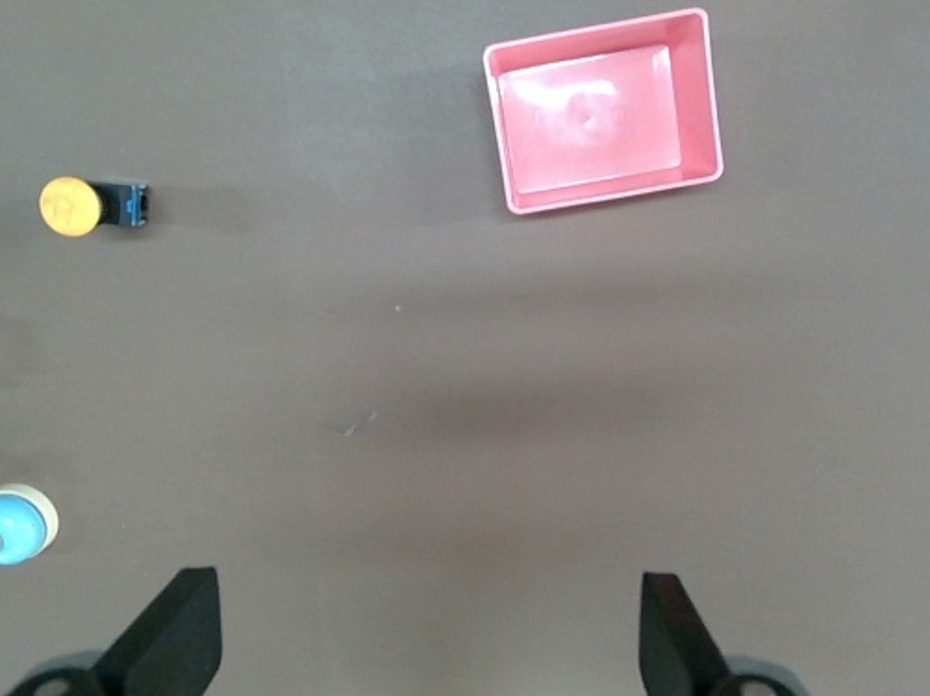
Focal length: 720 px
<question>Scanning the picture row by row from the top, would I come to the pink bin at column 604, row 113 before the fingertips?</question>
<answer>Yes</answer>
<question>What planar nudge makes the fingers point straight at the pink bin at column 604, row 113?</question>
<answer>Right 4.1 inches and up 6.9 inches</answer>
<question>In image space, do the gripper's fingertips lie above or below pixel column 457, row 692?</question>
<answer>Above</answer>
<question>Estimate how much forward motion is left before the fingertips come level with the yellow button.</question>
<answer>12.6 inches</answer>
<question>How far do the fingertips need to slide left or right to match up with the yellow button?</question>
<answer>Left 10.2 inches</answer>
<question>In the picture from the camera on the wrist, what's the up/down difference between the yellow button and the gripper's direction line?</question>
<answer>Up 4.2 inches</answer>
